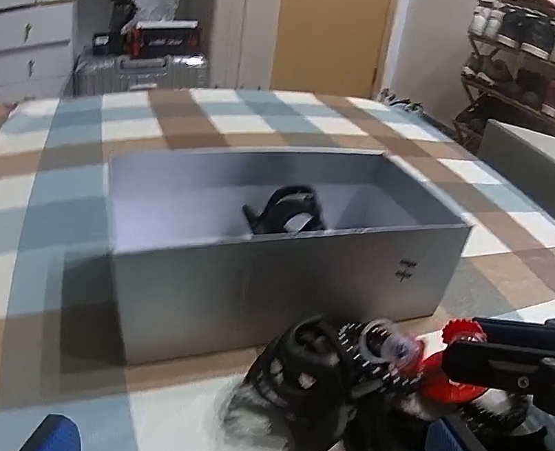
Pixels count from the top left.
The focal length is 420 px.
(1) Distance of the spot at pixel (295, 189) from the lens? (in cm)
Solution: 25 centimetres, roughly.
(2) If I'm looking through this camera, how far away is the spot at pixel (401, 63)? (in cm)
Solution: The depth is 244 centimetres.
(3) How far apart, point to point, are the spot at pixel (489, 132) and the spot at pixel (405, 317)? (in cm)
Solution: Roughly 49 centimetres.
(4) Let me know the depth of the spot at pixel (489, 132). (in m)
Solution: Approximately 0.60 metres.
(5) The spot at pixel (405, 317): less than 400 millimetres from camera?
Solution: yes
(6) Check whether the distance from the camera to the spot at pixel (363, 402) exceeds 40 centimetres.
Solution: no
